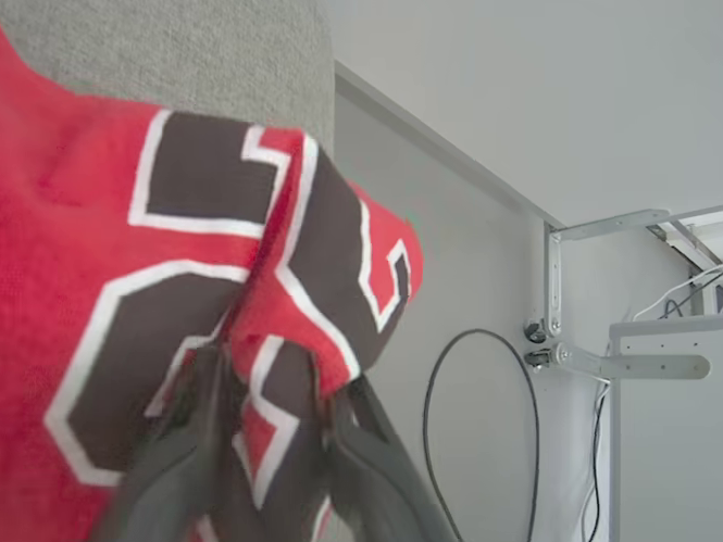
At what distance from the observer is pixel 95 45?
17.5cm

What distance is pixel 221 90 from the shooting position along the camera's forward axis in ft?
0.74

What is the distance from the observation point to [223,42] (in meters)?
0.23

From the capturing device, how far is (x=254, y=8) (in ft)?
0.85

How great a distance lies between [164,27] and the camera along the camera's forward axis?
20.4cm

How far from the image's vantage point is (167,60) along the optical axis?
0.20 m

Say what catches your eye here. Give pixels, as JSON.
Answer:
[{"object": "metal bracket", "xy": [581, 357]}, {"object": "black cable", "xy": [425, 417]}]

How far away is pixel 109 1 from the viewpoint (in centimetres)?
18.4
